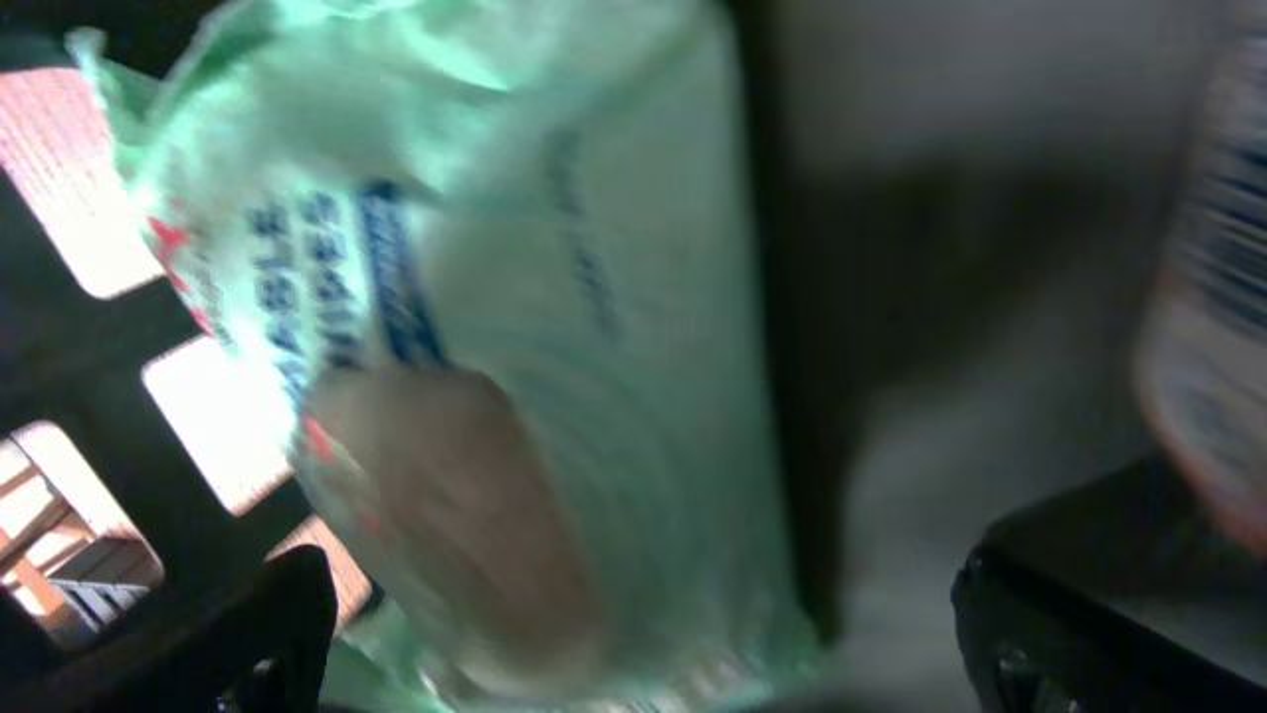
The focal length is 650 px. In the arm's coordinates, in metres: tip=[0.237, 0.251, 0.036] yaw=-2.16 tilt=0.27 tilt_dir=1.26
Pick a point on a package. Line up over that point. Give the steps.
Package: pixel (432, 175)
Where the gripper would land: (631, 584)
Error right in the image ≈ -0.016 m
Error up in the image ≈ 0.062 m
Image right, in the arm's axes = (cos(yaw), sin(yaw)) = (cos(-2.16), sin(-2.16)) = (-0.556, -0.831)
Image up, in the arm's axes = (-sin(yaw), cos(yaw)) = (0.831, -0.556)
Move = error right × image right + error up × image up = -0.016 × (-0.556, -0.831) + 0.062 × (0.831, -0.556) = (0.060, -0.021) m
Goal = tip + move = (0.237, 0.251) + (0.060, -0.021) = (0.297, 0.230) m
Distance to move = √(0.060² + (-0.021)²) = 0.064 m
Lined up to begin with (within 0.02 m)? 0.064 ≥ 0.02, so no
